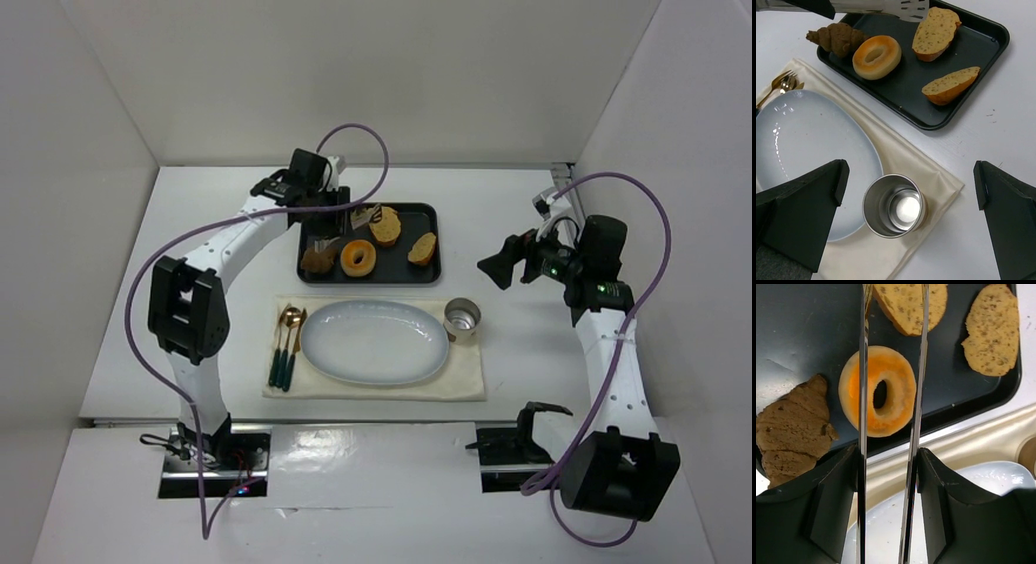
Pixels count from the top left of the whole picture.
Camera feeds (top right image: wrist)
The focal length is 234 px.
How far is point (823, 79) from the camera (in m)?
0.481
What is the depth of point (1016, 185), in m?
0.098
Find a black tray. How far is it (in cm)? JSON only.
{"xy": [902, 84], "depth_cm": 44.1}
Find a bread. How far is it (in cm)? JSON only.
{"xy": [936, 32], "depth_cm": 43.5}
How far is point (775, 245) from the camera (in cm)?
8.3
